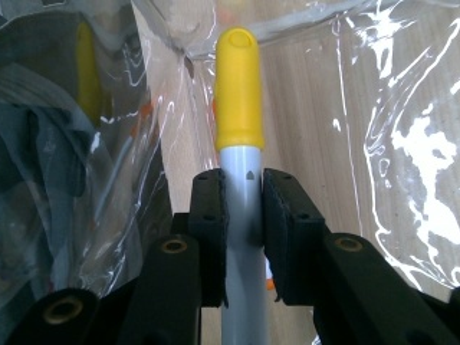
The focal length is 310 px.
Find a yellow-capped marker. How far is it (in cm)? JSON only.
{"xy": [237, 95], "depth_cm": 12.2}
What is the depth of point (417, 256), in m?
0.206
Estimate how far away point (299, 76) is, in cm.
20.8
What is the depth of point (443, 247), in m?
0.203
